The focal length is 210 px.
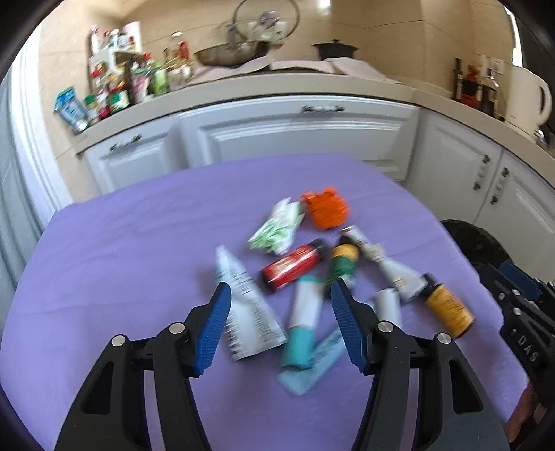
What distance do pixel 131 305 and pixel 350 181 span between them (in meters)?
0.344

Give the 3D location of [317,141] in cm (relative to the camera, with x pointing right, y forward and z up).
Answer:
(11.1, 58.6, 27.2)

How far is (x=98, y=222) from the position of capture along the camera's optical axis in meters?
0.284

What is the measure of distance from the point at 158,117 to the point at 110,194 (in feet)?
0.922

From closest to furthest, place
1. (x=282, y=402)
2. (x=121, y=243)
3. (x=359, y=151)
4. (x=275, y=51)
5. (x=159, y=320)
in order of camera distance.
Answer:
(x=282, y=402) → (x=159, y=320) → (x=121, y=243) → (x=359, y=151) → (x=275, y=51)

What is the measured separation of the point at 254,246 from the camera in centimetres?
20.3

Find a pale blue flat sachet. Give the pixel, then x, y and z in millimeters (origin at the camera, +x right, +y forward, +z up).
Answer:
(316, 366), at (25, 124, -92)

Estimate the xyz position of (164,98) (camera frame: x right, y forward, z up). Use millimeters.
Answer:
(-318, 435, 371)

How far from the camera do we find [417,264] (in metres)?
0.191

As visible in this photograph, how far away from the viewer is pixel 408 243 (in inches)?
8.43

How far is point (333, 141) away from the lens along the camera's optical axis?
59.4cm

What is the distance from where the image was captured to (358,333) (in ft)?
0.241

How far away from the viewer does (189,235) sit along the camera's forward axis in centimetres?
24.8

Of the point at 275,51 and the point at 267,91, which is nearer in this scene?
the point at 267,91

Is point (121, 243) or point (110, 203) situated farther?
point (110, 203)

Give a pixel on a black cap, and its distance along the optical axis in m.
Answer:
(429, 281), 0.154 m

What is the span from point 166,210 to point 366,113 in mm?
609

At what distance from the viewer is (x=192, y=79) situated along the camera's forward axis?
0.514 metres

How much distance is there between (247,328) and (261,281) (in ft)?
0.177
